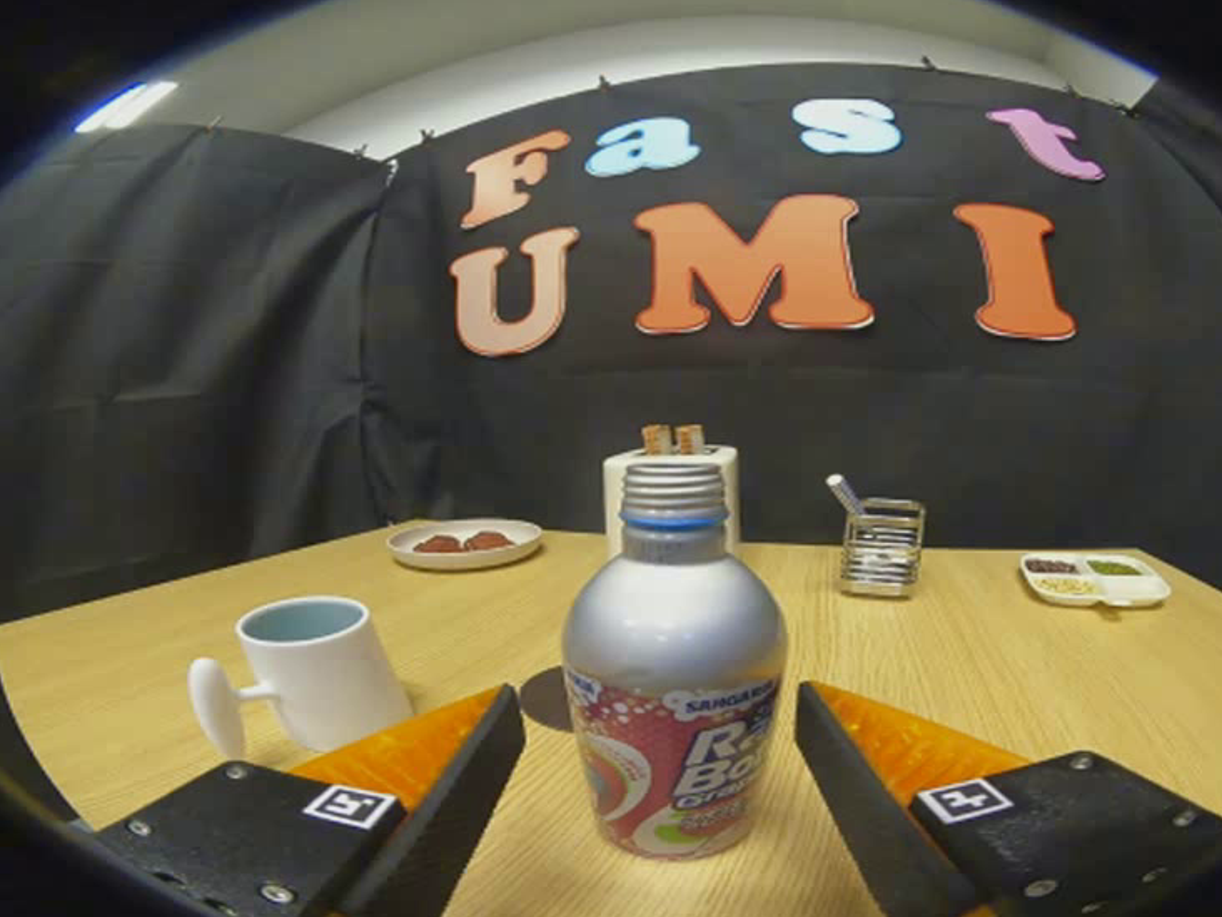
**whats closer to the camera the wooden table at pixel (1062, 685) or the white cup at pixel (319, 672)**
white cup

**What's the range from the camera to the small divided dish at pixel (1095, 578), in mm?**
439

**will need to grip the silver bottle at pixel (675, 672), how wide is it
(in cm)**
6.5

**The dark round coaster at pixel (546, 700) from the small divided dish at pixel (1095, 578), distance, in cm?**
56.6

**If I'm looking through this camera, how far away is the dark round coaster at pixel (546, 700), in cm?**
32.8

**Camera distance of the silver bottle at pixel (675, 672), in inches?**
5.5

